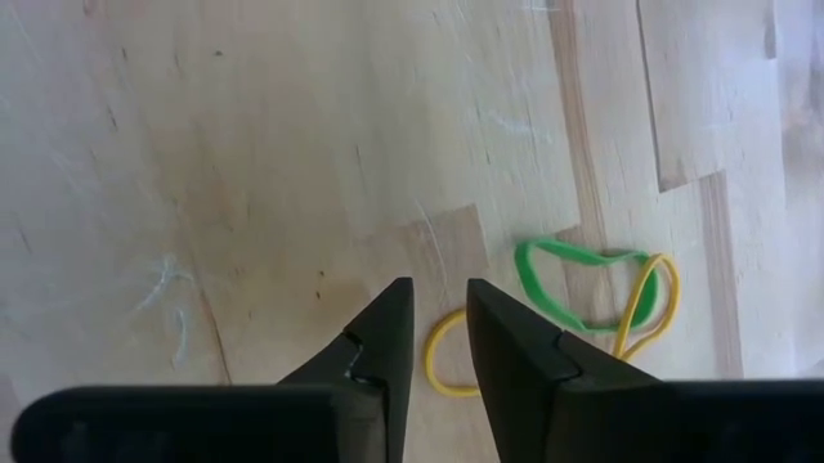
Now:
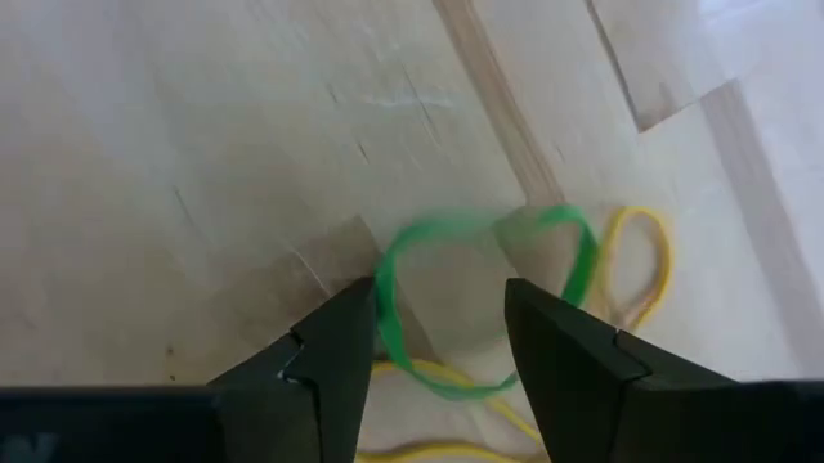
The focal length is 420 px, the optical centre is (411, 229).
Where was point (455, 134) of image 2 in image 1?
[547, 161]
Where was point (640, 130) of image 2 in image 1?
[660, 191]
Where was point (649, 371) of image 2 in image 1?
on the gripper
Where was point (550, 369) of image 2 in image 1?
on the gripper
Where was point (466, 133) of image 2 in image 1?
[555, 162]
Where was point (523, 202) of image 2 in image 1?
[578, 223]
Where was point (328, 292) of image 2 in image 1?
[440, 255]
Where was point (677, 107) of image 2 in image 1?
[685, 180]
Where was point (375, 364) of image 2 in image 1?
[458, 318]
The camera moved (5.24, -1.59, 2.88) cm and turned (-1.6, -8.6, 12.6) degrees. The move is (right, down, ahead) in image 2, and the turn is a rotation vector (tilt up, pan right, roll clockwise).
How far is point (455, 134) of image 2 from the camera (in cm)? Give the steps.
Match in image 1: (547, 161)
Lens distortion: small
Without the rotation = (547, 161) rotated by (1.6, 8.6, -12.6) degrees = (600, 107)
Parallax in x = 600 − 455 = 145 px
Pixels from centre = 600 − 411 = 189 px
Depth = (focal length × move right − pixels from centre × move ahead) / parallax = (420 × 5.24 − 189 × 2.88) / 145 = (2200.8 − 544.32) / 145 = 1656.48 / 145 = 11.4 cm
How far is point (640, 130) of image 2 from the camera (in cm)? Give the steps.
Match in image 1: (660, 191)
Lens distortion: small
Without the rotation = (660, 191) rotated by (1.6, 8.6, -12.6) degrees = (737, 107)
Parallax in x = 737 − 640 = 97 px
Pixels from centre = 737 − 411 = 326 px
Depth = (focal length × move right − pixels from centre × move ahead) / parallax = (420 × 5.24 − 326 × 2.88) / 97 = (2200.8 − 938.88) / 97 = 1261.92 / 97 = 13.0 cm
